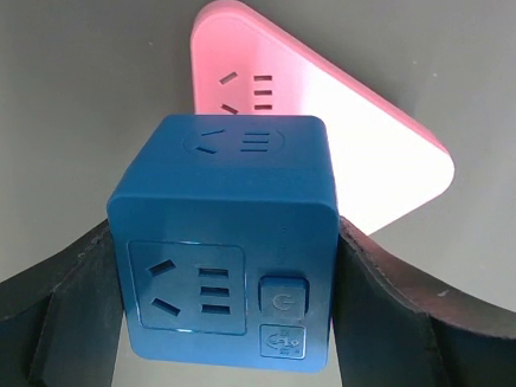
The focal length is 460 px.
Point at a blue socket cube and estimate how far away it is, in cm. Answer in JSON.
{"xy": [221, 208], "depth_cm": 11.1}
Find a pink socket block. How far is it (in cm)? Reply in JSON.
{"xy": [250, 69], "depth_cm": 18.7}
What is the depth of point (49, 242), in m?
0.24
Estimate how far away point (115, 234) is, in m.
0.12
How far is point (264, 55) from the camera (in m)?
0.18
